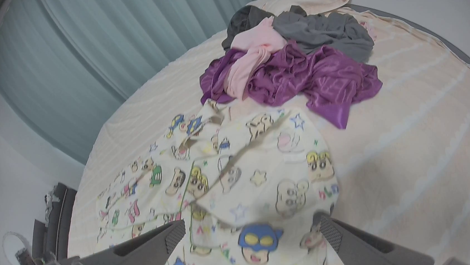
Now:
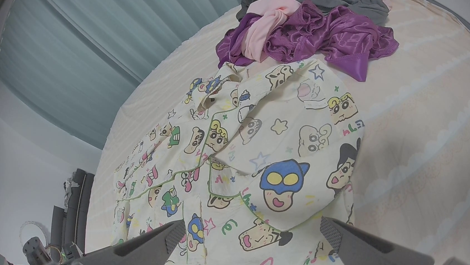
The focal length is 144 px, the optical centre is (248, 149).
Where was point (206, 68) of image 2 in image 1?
[190, 99]
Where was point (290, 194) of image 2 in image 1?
[266, 252]
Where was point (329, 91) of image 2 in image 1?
[308, 143]
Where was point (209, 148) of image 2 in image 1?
[190, 195]
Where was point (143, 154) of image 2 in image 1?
[125, 185]
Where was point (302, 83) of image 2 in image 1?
[282, 131]
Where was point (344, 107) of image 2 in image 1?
[321, 166]
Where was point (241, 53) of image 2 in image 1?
[224, 90]
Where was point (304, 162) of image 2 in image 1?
[278, 228]
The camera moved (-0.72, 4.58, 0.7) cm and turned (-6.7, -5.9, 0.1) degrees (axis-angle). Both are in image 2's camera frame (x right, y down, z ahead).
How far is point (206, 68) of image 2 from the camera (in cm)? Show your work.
In image 1: (190, 99)
Lens distortion: too large to triangulate
Depth ≈ 39.0 cm
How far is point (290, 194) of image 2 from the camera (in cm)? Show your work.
In image 1: (266, 252)
Lens distortion: too large to triangulate
Depth ≈ 12.4 cm
